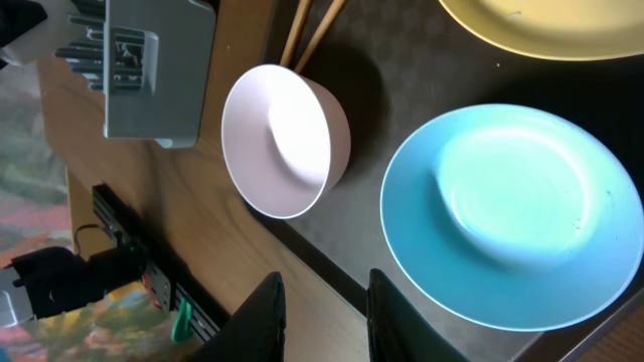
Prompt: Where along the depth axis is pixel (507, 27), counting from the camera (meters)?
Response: It's 0.179m away.

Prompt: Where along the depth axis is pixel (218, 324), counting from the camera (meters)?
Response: It's 0.439m away.

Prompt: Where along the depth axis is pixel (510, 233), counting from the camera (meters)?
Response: It's 0.202m away.

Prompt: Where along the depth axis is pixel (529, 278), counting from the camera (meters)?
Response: It's 0.191m away.

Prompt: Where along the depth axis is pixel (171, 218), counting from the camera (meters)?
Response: It's 0.486m away.

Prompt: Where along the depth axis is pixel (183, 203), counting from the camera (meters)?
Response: It's 0.456m away.

